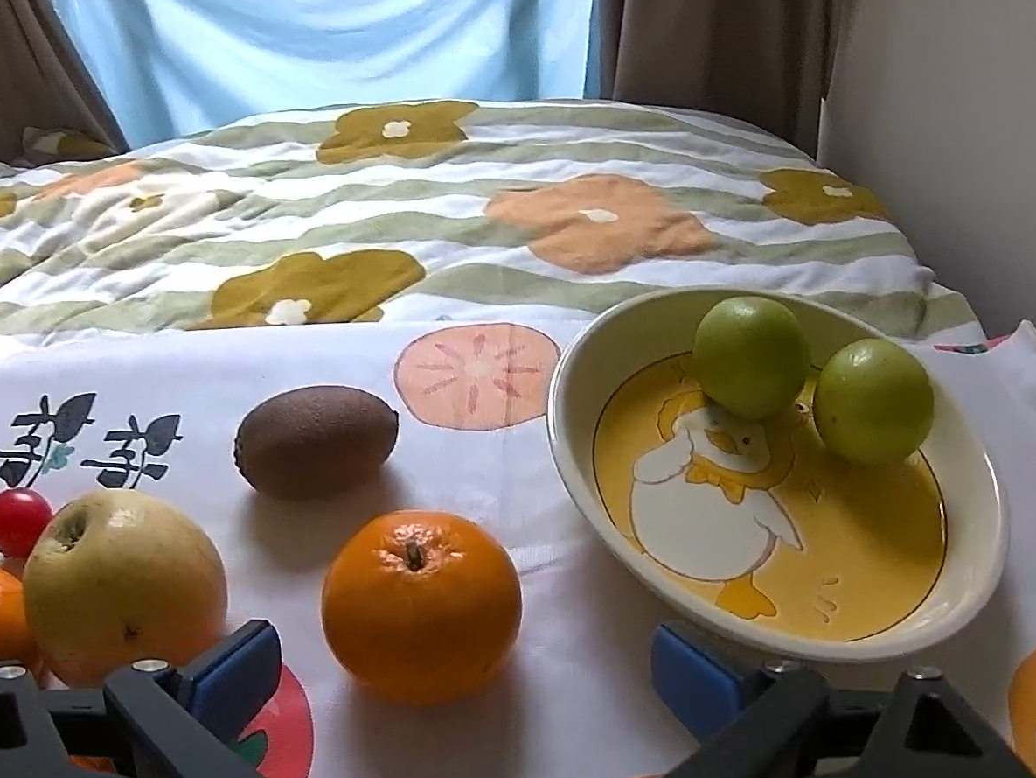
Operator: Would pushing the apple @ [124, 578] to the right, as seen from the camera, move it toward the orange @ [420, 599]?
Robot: yes
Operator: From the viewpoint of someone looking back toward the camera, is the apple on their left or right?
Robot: right
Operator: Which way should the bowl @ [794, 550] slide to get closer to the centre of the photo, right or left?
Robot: left
